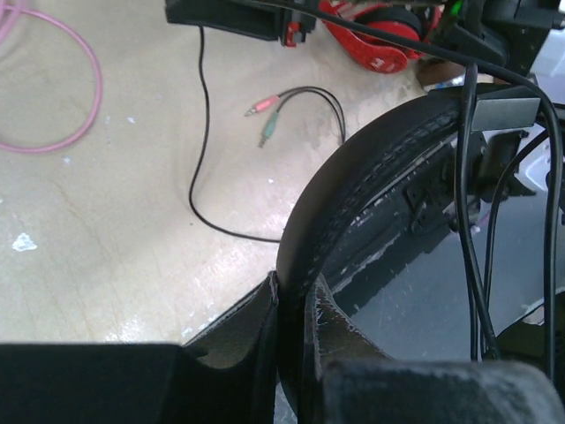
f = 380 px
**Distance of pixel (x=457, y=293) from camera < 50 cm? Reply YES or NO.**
NO

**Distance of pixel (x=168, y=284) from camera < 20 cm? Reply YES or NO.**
NO

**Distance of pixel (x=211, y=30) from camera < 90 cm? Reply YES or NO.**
YES

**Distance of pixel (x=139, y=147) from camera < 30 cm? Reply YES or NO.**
NO

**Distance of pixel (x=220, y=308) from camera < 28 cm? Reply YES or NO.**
NO

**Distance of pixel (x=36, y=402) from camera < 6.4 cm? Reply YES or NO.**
YES

